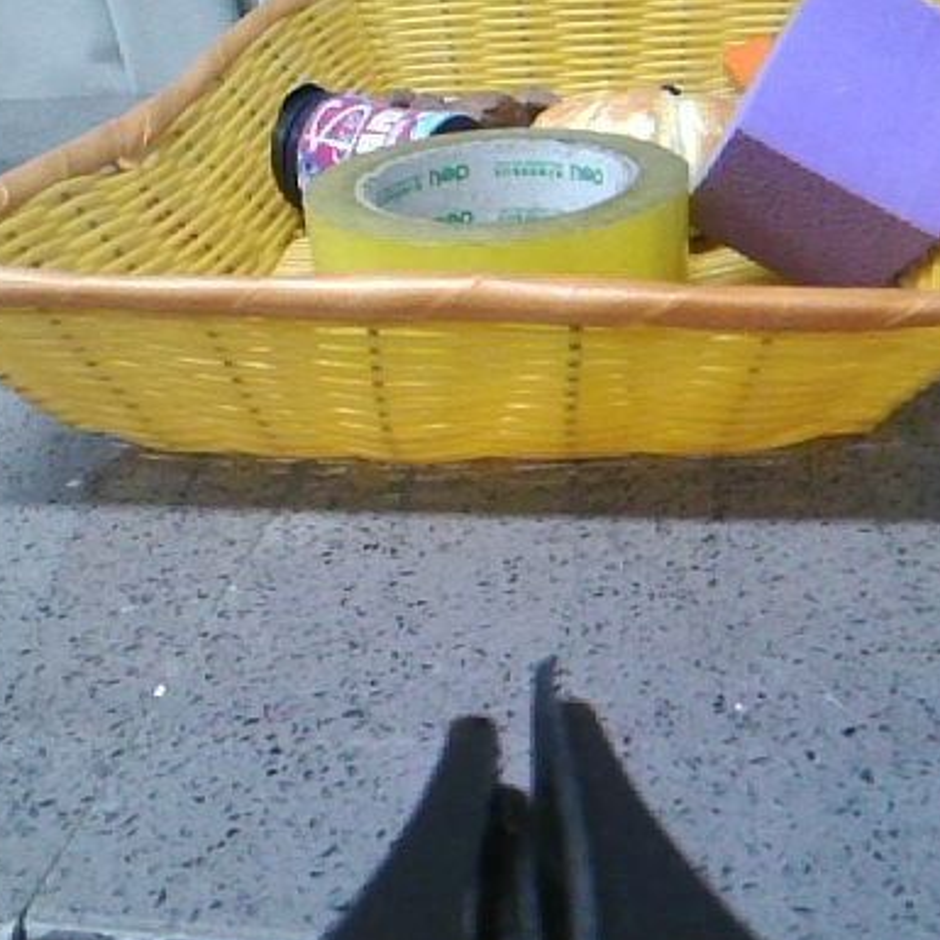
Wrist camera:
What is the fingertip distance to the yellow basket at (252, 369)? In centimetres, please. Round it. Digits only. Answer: 20
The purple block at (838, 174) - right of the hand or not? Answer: yes
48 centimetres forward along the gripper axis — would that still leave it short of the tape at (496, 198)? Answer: no
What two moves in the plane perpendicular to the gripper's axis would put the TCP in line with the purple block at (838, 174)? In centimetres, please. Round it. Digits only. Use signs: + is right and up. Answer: (8, 3)
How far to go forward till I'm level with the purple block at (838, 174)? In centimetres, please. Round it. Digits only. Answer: 22
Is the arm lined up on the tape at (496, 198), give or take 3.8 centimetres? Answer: yes
